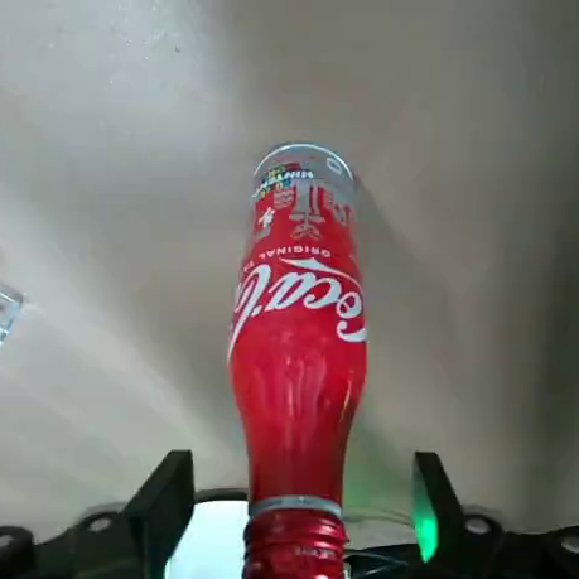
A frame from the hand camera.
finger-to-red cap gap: 0.033m
